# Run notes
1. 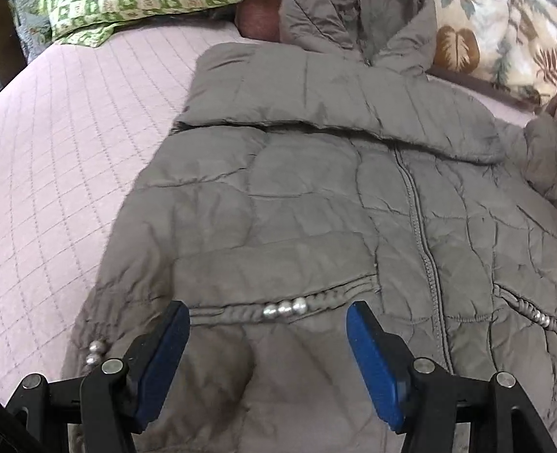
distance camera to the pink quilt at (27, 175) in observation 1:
275 mm
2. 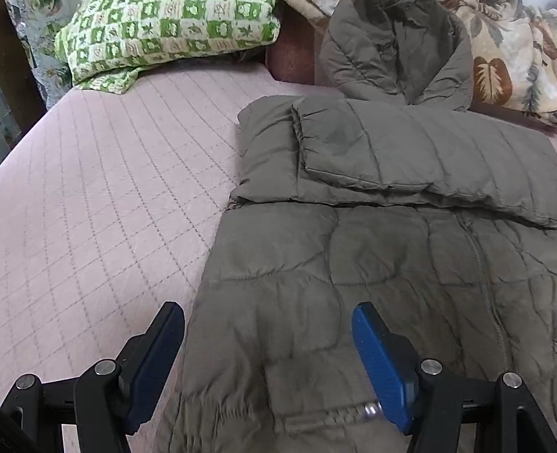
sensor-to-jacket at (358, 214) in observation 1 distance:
241 mm
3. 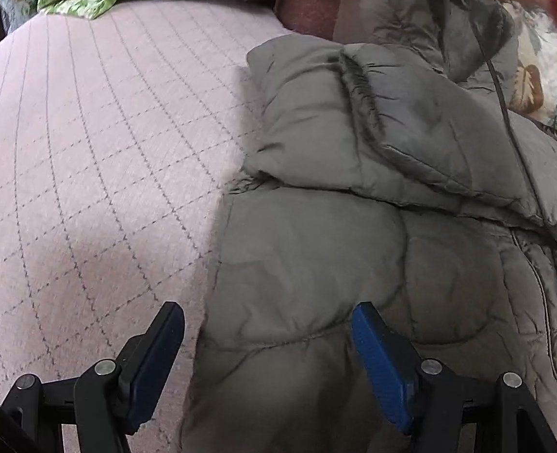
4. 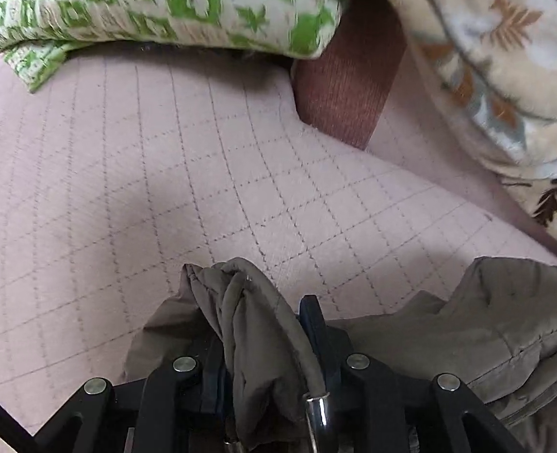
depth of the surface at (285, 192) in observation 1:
248 mm
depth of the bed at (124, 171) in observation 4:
218 mm
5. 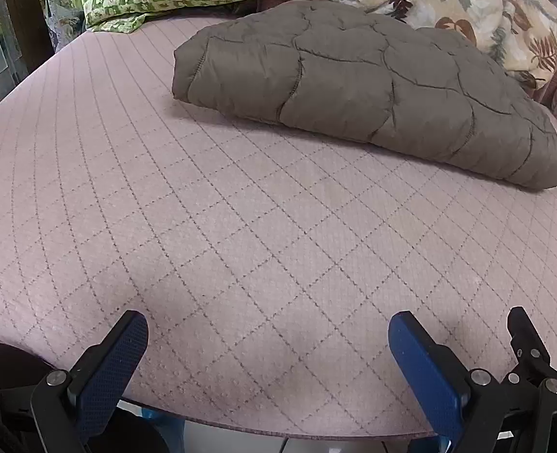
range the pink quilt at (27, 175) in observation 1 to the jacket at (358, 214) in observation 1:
387 mm
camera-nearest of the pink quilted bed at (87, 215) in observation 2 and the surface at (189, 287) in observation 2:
The surface at (189, 287) in observation 2
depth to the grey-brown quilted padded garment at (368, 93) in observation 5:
264 mm
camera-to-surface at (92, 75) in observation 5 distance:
425 mm
